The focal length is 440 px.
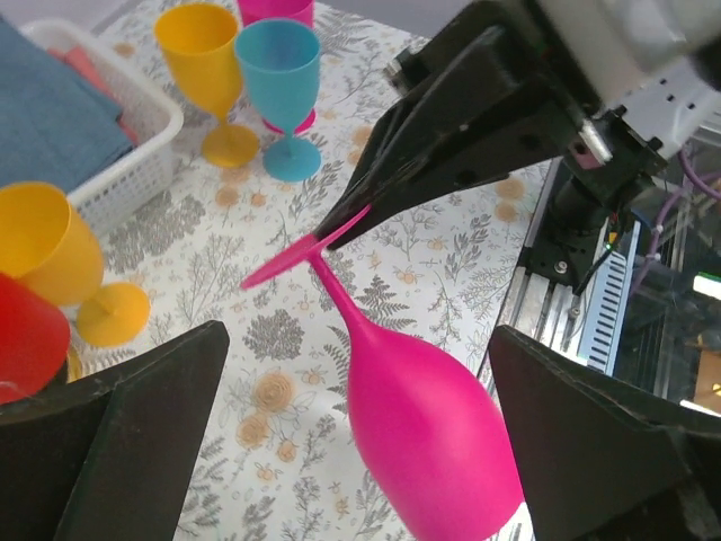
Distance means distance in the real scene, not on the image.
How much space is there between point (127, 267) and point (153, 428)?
0.451 meters

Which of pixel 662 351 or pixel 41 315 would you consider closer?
pixel 41 315

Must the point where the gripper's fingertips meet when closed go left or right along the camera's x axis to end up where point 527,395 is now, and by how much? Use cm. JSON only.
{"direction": "right", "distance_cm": 4.7}

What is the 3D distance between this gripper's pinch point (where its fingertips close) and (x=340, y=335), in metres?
0.323

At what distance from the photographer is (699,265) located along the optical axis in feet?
3.720

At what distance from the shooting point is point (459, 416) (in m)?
0.210

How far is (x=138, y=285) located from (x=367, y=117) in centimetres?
37.3

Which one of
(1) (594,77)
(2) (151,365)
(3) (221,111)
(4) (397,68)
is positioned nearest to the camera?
(2) (151,365)

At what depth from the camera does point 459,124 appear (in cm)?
17.1

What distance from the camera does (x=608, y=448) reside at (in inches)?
3.05

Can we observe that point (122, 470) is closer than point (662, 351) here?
Yes

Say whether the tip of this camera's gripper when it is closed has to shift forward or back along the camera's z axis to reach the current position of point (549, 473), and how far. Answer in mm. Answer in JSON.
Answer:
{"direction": "back", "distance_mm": 47}

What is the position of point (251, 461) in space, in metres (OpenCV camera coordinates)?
(-0.104, 0.173, 0.407)

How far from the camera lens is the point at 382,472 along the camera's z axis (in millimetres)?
221

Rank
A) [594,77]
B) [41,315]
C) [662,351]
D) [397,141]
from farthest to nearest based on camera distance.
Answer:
1. [662,351]
2. [41,315]
3. [397,141]
4. [594,77]

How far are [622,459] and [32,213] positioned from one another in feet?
1.410

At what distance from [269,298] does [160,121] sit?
23.3cm

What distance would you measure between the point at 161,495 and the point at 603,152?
187 mm

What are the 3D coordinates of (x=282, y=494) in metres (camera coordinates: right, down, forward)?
(-0.074, 0.198, 0.396)

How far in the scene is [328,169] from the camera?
57.1cm

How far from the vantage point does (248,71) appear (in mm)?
418

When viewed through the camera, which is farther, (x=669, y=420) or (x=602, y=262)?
(x=602, y=262)

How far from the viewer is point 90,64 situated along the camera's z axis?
51.1 cm

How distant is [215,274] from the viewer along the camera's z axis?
493mm

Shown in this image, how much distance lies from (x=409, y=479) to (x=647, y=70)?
187 millimetres

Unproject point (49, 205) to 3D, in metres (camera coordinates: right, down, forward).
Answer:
(-0.254, -0.057, 0.350)

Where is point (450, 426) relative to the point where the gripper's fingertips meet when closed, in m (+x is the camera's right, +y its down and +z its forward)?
(0.045, 0.053, 0.058)
